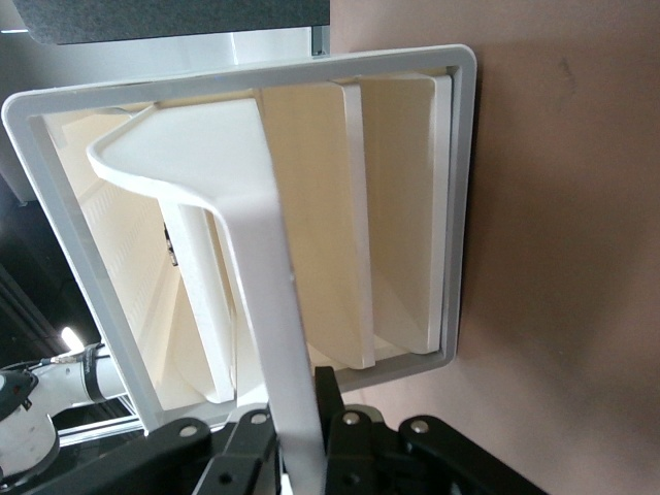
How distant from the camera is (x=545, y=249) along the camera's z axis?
24.1 centimetres

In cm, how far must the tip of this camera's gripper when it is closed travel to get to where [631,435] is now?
16.7

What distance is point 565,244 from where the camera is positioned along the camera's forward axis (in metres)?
0.223

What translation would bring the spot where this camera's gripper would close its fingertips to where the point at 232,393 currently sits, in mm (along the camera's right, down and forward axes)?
(-80, 65, 194)

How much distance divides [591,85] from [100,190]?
0.329 m

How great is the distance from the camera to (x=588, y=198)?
20.3cm

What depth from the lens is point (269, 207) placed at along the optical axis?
99 millimetres

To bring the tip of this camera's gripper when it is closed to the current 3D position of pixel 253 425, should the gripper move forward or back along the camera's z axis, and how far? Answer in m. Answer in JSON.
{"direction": "back", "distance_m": 0.045}

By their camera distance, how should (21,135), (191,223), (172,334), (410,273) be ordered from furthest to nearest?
1. (172,334)
2. (410,273)
3. (191,223)
4. (21,135)

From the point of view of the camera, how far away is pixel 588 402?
225mm

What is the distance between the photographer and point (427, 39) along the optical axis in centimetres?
33.9

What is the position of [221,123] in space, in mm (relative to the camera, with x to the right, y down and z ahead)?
(-52, -59, 183)

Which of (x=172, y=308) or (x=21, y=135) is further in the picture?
(x=172, y=308)

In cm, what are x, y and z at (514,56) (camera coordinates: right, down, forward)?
(10.9, -11.8, 23.9)

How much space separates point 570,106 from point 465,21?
0.121 m

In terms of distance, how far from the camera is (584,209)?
206 mm

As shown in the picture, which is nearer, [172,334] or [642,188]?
[642,188]

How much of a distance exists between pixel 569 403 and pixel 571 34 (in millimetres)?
206

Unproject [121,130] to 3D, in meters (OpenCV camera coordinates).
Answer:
(-0.097, -0.056, 0.181)

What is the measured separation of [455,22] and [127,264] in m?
0.329

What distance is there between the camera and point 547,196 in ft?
0.759

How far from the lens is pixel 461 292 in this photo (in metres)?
0.357

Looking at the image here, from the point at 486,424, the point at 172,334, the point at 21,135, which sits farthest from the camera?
the point at 172,334

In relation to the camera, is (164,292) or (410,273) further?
(164,292)

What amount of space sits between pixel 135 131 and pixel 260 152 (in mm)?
85

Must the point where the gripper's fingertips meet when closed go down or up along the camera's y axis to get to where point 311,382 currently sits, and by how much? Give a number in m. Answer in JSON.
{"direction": "up", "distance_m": 0.025}

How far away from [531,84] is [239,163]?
0.635 feet
